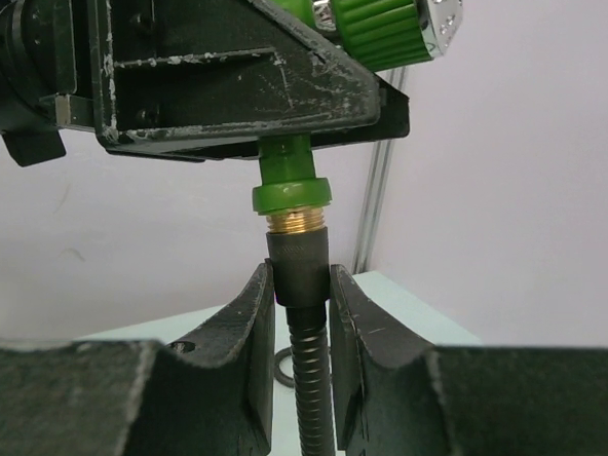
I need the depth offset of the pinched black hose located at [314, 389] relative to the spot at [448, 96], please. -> -59.9 centimetres
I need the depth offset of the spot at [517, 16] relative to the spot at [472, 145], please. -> -9.3 centimetres
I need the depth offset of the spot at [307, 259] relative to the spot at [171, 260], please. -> -58.5 centimetres
